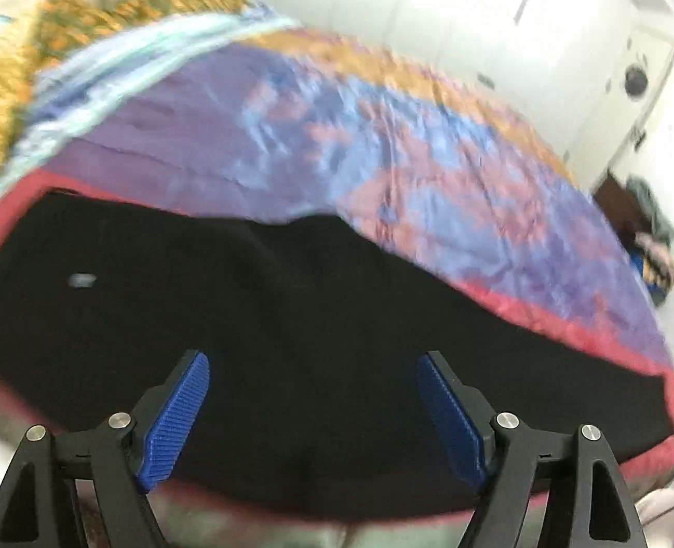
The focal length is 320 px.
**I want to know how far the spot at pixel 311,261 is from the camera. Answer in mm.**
around 269 millimeters

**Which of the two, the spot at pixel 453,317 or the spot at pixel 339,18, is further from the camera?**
the spot at pixel 339,18

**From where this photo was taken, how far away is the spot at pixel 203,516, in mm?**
around 138 millimeters

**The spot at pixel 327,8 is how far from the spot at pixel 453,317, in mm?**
around 2249 millimeters

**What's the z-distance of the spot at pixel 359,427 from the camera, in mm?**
around 190 millimeters

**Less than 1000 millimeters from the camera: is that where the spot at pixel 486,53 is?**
no

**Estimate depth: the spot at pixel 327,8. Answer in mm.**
around 1598 millimeters

